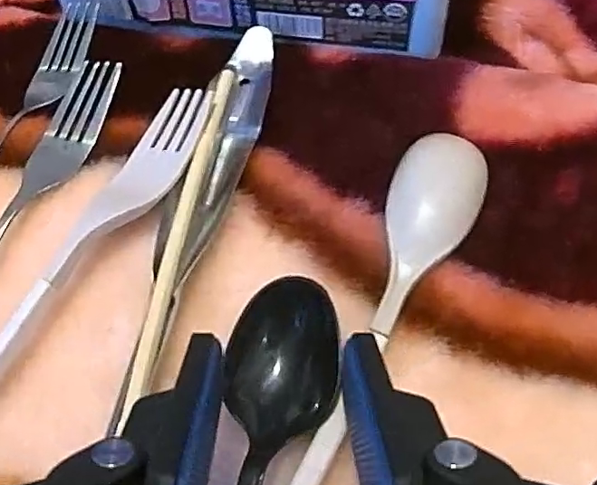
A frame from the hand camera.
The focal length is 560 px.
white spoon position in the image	column 431, row 197
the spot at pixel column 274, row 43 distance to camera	0.212m
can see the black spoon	Yep
